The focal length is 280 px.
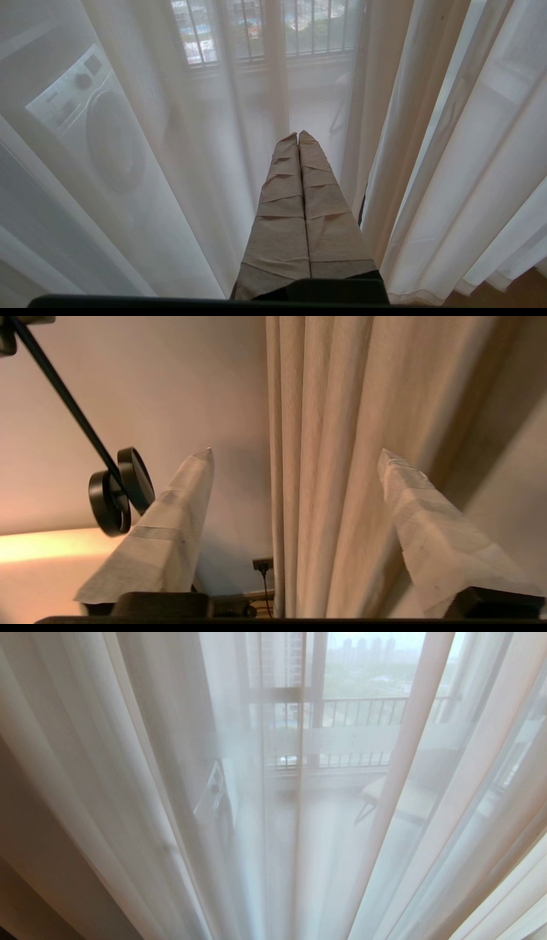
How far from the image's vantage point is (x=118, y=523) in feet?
1.690

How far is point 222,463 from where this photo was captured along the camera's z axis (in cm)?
77.3
